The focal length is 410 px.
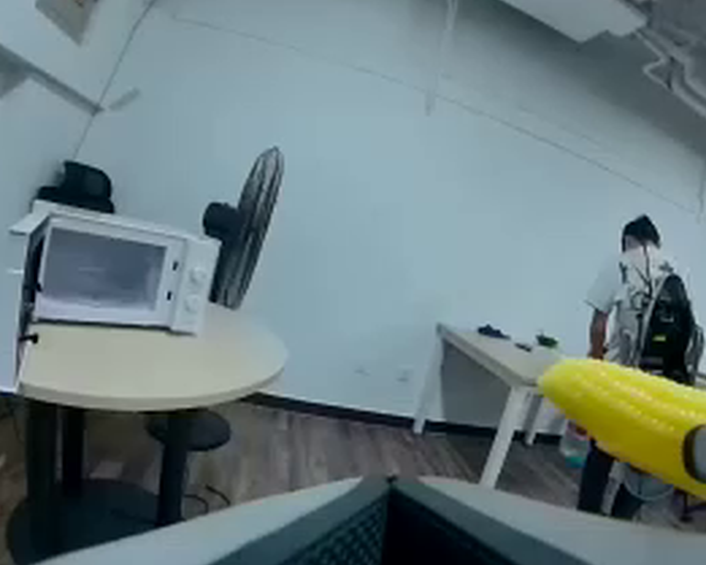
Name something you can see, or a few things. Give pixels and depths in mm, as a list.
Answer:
- corn [669,425]: 145 mm
- microwave [114,268]: 983 mm

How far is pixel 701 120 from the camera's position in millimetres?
2736

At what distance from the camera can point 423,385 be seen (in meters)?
2.591

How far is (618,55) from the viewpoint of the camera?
8.268 feet

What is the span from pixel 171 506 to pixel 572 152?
9.911 feet

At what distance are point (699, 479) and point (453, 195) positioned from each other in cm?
245.7

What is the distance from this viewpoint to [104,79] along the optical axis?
1.878m

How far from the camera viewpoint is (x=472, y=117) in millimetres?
2413

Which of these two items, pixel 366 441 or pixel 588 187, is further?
pixel 588 187

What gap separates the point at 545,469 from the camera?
2.397 metres

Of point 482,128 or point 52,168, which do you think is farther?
point 482,128

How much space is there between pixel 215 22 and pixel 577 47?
8.082 ft

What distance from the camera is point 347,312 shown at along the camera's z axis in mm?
2436

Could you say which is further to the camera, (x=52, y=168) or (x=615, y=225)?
(x=615, y=225)

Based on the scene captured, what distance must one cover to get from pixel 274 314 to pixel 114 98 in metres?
1.550

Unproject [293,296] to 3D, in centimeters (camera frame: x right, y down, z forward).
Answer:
(-34.8, 7.9, 236.6)

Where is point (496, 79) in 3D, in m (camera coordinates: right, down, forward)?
(0.926, -1.335, 2.406)

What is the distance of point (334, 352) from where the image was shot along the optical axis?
2458 mm
